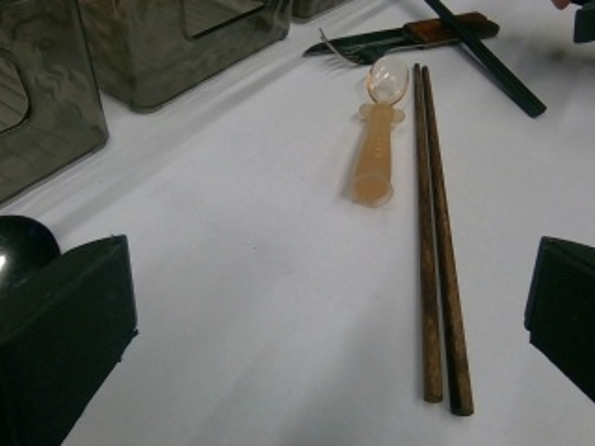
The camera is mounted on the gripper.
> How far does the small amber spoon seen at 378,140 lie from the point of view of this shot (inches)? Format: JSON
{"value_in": 8.6}
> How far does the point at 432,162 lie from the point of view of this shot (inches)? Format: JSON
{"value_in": 9.0}
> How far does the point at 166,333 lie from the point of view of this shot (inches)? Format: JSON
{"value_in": 5.7}
